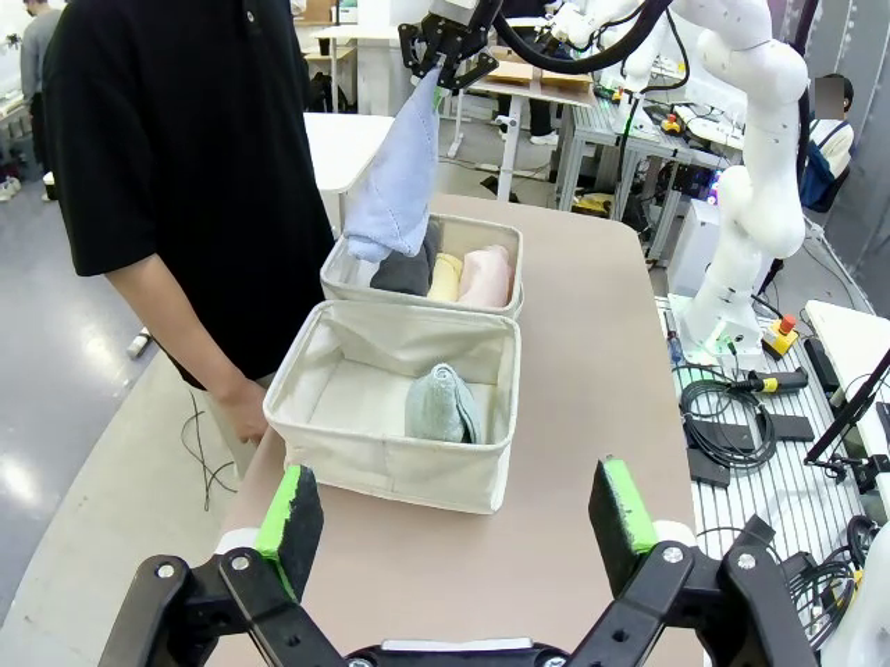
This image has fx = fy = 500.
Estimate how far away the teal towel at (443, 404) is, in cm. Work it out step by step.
Real span ≈ 8.3 cm
Edge pixels: (443, 364), (443, 441)
Apparent span = 441 - 364 = 77 px
Distance from the camera = focal length · real span / apparent span = 500 · 8.3 / 77 = 53.9 cm
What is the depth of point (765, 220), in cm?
79.6
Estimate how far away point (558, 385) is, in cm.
75.4
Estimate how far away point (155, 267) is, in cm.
53.3
